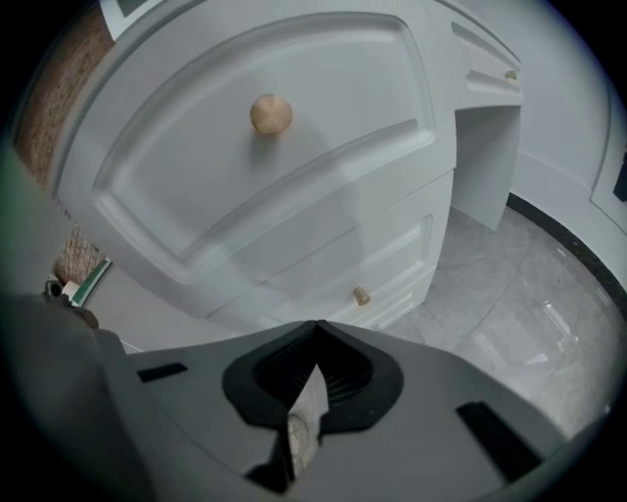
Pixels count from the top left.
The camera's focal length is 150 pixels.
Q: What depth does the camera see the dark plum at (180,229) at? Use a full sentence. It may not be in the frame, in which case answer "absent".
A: absent
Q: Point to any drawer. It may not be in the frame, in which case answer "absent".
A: (246,187)
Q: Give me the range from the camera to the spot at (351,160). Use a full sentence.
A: The spot at (351,160) has a depth from the camera of 9.6 cm.
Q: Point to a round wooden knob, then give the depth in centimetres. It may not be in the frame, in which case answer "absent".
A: (271,115), 5.4 cm
